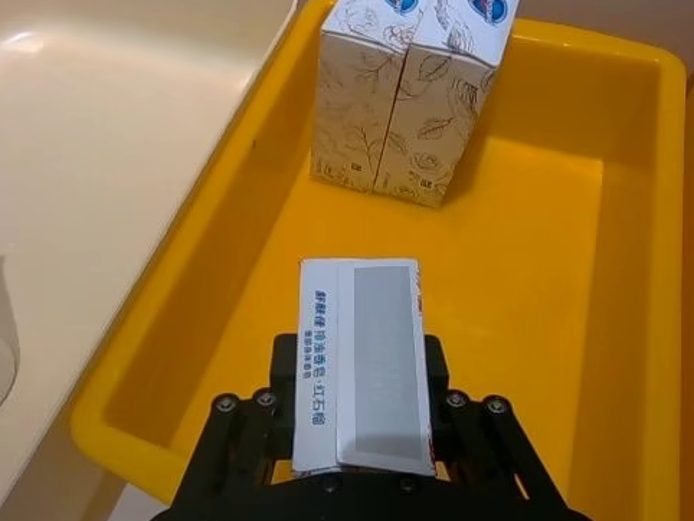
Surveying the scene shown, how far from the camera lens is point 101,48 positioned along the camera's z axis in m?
0.369

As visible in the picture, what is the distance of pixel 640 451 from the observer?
6.85 inches

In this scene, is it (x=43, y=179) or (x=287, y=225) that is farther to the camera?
(x=43, y=179)

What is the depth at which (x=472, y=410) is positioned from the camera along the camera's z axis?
0.488 ft

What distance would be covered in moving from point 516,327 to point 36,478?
0.202m

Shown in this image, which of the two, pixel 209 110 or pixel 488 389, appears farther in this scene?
pixel 209 110

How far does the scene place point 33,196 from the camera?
311mm

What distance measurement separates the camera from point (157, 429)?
0.721 feet

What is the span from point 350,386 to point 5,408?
0.188m

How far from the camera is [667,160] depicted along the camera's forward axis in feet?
0.749

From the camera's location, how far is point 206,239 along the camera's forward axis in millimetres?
217

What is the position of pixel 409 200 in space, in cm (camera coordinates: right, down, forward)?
(3.2, -3.1, 29.6)

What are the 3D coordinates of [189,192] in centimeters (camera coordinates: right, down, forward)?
(-6.0, -2.6, 21.2)

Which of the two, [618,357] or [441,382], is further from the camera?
[618,357]

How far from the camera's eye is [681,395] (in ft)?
0.602

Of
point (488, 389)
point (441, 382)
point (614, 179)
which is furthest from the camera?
point (614, 179)

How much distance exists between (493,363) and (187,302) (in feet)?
0.451

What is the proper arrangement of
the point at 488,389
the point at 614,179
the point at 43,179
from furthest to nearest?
the point at 43,179
the point at 614,179
the point at 488,389

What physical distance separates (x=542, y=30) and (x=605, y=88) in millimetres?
42

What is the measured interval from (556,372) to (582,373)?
11 millimetres

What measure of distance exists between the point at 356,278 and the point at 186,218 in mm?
84

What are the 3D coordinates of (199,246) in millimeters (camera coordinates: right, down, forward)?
(-56, -5, 212)

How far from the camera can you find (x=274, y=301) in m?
0.273
